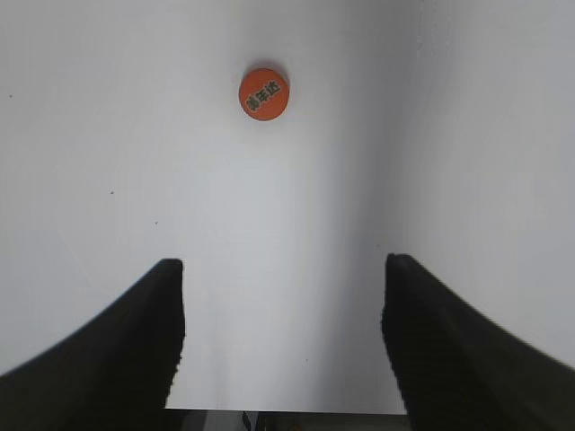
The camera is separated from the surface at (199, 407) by 13.3 inches.
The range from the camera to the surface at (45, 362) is 2.9 inches.
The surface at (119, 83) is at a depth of 10.2 inches.
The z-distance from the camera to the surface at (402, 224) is 11.3 inches.
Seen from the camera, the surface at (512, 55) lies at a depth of 9.9 inches.
